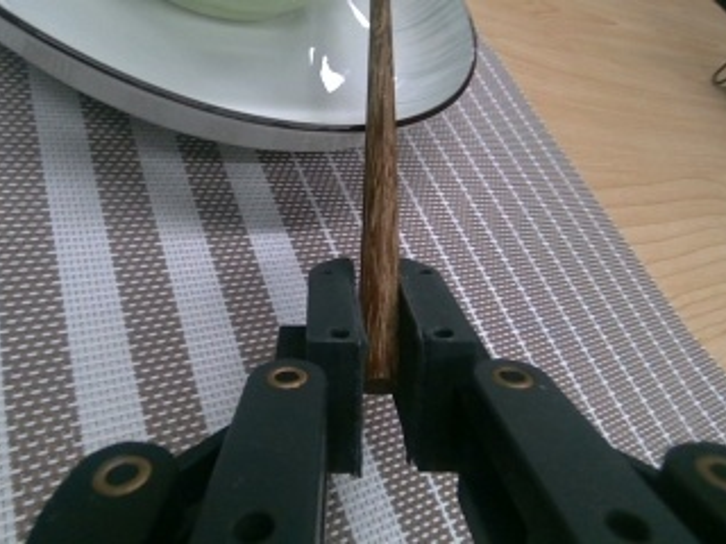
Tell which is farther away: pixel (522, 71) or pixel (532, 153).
pixel (522, 71)
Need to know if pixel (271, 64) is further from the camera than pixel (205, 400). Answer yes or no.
yes
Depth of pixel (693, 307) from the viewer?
8.4 inches
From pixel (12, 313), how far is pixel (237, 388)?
1.8 inches
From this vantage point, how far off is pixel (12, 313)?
3.6 inches
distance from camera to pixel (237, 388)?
4.1 inches
